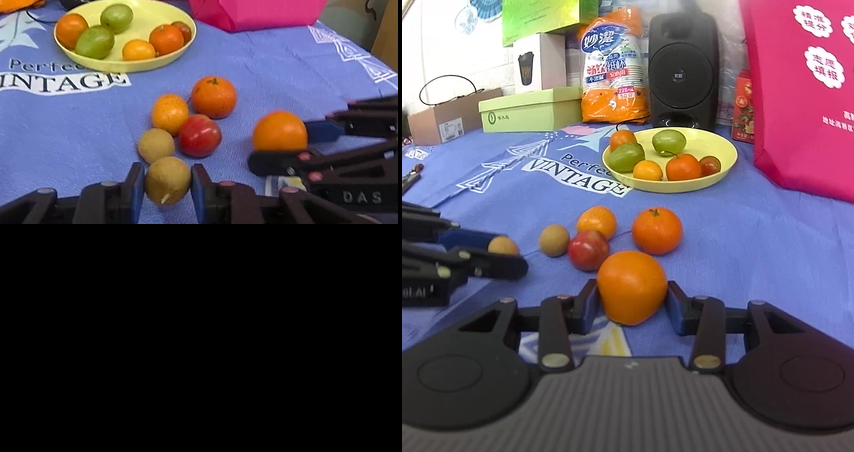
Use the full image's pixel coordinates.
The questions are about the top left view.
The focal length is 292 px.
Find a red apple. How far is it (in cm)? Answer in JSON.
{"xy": [200, 135], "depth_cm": 20.6}
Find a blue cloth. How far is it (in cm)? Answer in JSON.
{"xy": [20, 135], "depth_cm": 21.2}
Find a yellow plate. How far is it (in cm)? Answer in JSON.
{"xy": [184, 47], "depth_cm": 32.7}
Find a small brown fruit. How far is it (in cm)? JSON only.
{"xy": [167, 180], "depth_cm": 14.0}
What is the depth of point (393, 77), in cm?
36.1
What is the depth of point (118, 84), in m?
0.29
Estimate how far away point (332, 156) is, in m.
0.14
